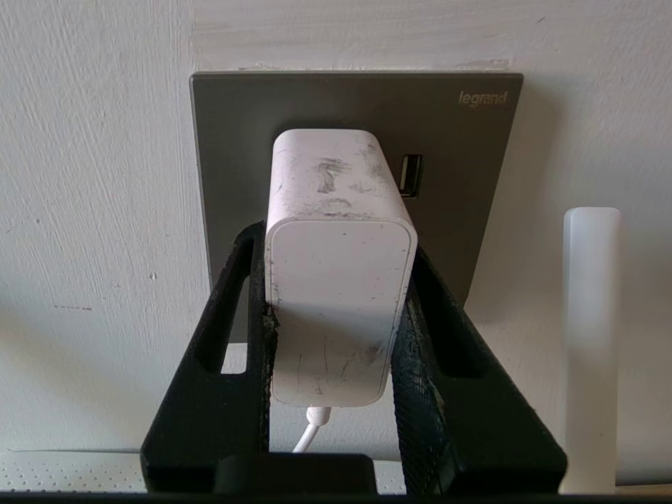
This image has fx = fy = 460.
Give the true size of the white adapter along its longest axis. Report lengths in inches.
It measures roughly 2.8 inches.
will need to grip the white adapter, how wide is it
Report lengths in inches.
I'd put it at 1.2 inches.
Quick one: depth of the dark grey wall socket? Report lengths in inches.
Somewhere near 4.8 inches.
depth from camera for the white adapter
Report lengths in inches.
Depth: 3.6 inches.
